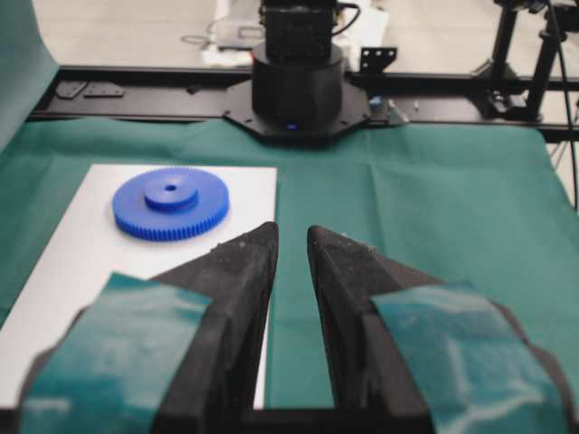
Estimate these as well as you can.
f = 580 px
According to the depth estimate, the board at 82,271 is 50cm from the camera.
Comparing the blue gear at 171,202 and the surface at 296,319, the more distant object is the blue gear at 171,202.
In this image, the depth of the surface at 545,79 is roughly 74cm.
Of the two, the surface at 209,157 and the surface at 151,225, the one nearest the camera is the surface at 151,225.
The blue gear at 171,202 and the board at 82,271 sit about 10cm from each other.
